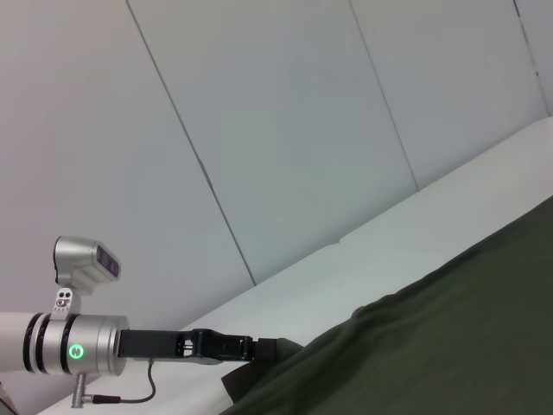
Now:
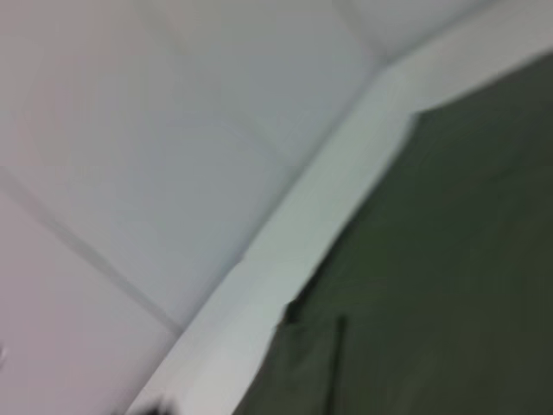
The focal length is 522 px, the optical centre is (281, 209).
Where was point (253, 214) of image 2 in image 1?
[363, 205]
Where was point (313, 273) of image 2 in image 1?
[420, 279]
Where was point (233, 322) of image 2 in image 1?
[313, 294]
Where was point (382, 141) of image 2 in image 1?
[534, 184]
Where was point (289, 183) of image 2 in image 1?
[409, 191]
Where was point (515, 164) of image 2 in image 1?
out of view
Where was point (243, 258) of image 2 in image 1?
[337, 242]
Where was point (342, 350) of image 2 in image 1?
[441, 362]
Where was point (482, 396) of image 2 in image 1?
out of view
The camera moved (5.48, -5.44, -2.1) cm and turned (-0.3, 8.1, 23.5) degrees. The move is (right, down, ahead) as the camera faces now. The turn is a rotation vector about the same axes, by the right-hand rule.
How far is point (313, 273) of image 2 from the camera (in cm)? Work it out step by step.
In image 1: (420, 279)
Lens distortion: small
Without the rotation = (420, 279) rotated by (0.3, -8.1, -23.5) degrees = (360, 230)
Parallax in x = 360 - 313 = 47 px
Pixels from centre = 360 - 281 = 79 px
Depth = (focal length * move right - pixels from centre * move ahead) / parallax = (522 * 5.48 - 79 * (-2.1)) / 47 = (2860.56 - (-165.9)) / 47 = 3026.46 / 47 = 64.4 cm
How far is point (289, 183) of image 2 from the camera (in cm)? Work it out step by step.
In image 1: (409, 191)
Lens distortion: small
Without the rotation = (409, 191) rotated by (0.3, -8.1, -23.5) degrees = (317, 155)
Parallax in x = 317 - 289 = 28 px
Pixels from centre = 317 - 281 = 36 px
Depth = (focal length * move right - pixels from centre * move ahead) / parallax = (522 * 5.48 - 36 * (-2.1)) / 28 = (2860.56 - (-75.6)) / 28 = 2936.16 / 28 = 104.9 cm
